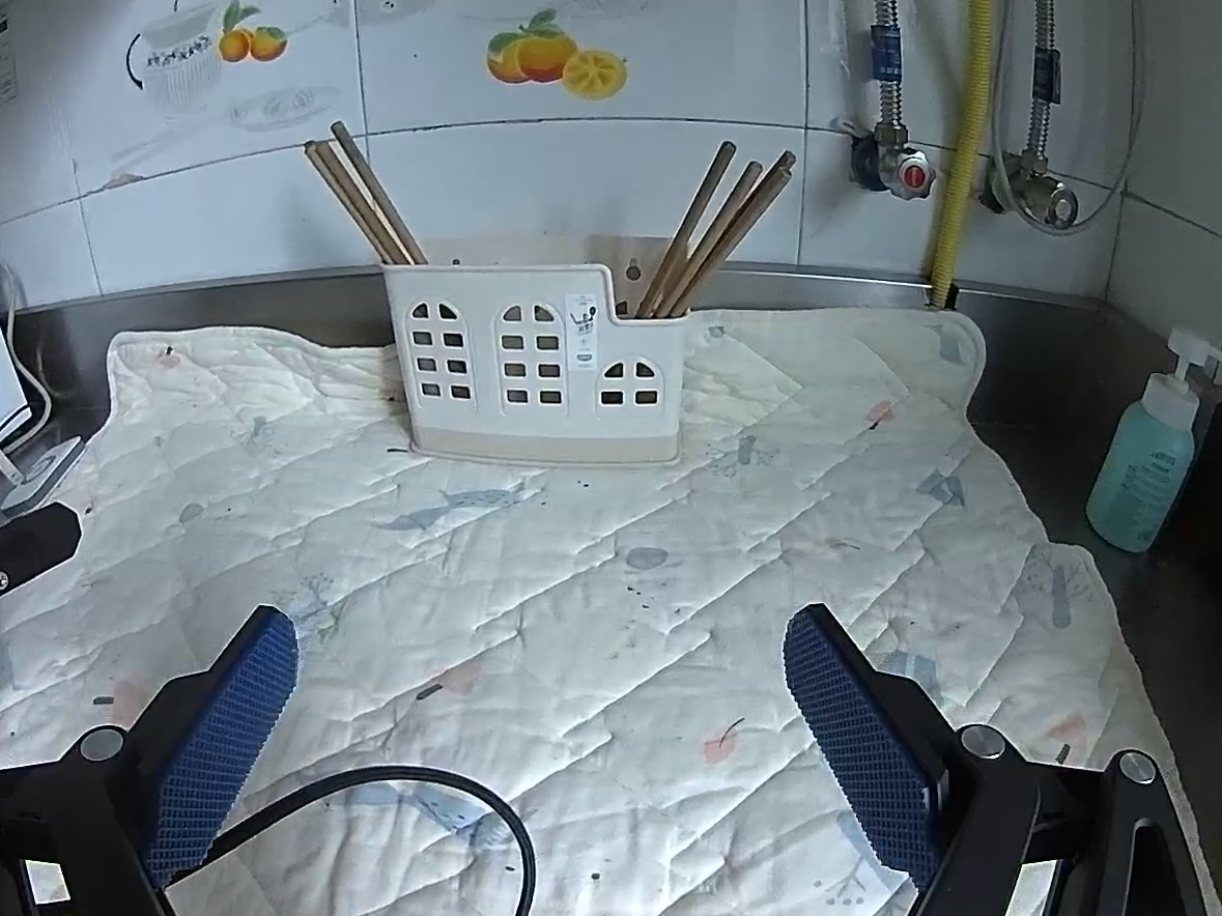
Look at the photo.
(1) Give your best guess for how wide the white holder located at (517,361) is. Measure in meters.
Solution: Something like 0.187 m.
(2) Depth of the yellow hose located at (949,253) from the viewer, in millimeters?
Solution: Close to 408 mm.
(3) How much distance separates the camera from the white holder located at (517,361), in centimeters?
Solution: Its depth is about 40.4 cm.
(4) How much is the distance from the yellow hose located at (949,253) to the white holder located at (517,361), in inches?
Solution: The distance is about 13.7 in.
